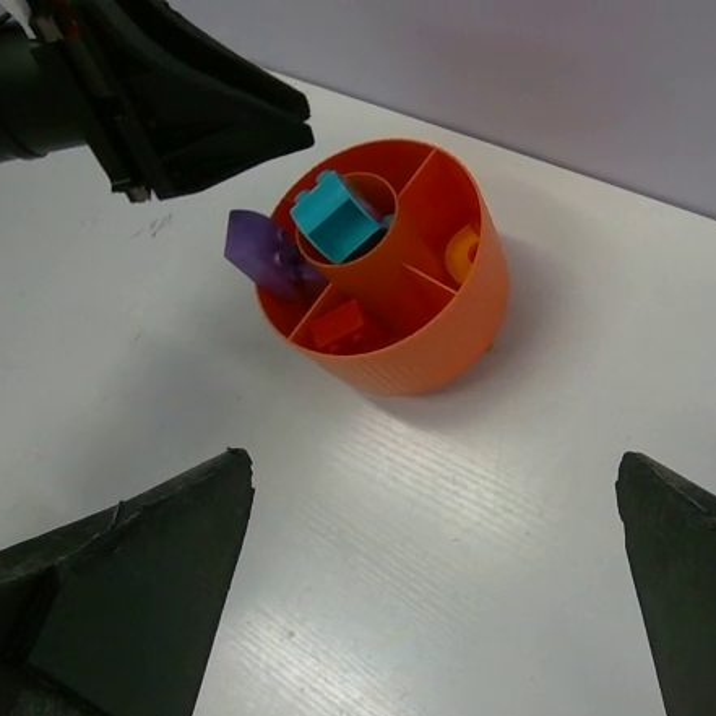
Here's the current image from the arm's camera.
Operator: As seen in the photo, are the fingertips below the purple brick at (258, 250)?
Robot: yes
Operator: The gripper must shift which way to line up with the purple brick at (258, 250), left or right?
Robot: left
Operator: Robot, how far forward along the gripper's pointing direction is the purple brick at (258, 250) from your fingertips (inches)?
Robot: 8.4 inches
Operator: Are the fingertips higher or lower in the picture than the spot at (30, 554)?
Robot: higher
